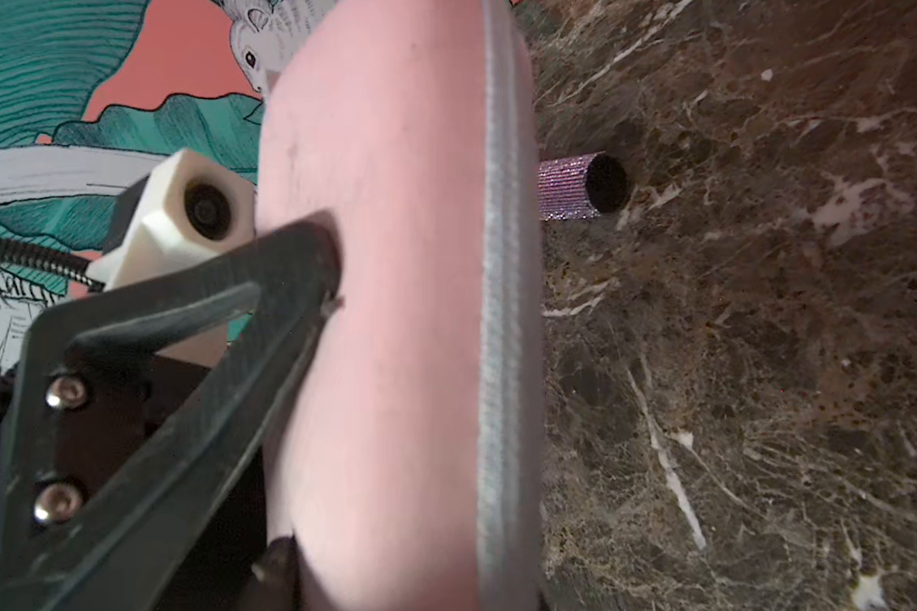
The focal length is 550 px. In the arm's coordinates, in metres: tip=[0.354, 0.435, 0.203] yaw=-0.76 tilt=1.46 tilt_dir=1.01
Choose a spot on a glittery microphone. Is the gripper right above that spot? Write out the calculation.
Glittery microphone: at (582, 184)
Going straight down, the gripper lands at: (391, 548)
Error right in the image ≈ -0.023 m (measured in the arm's xy plane; from this camera angle, the point appears right of the landing spot)
Error up in the image ≈ 0.230 m
Image right, in the arm's axes = (cos(yaw), sin(yaw)) = (cos(-0.76), sin(-0.76)) = (0.725, -0.689)
Image up, in the arm's axes = (-sin(yaw), cos(yaw)) = (0.689, 0.725)
Move = error right * image right + error up * image up = -0.023 * (0.725, -0.689) + 0.230 * (0.689, 0.725) = (0.142, 0.183) m
Goal = tip + move = (0.354, 0.435) + (0.142, 0.183) = (0.496, 0.618) m
Distance to move = sqrt(0.142^2 + 0.183^2) = 0.232 m
Lined up (within 0.02 m)? 0.232 >= 0.02, so no
